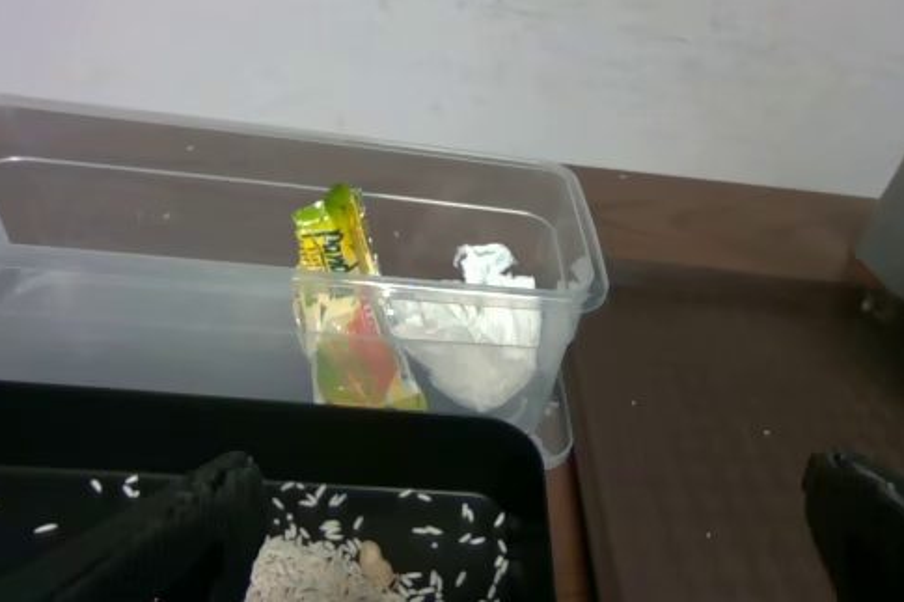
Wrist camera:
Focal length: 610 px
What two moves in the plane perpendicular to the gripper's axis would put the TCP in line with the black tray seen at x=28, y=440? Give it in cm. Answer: 20.6 cm left / 10.0 cm down
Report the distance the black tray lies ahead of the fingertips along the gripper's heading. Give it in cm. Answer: 11.8 cm
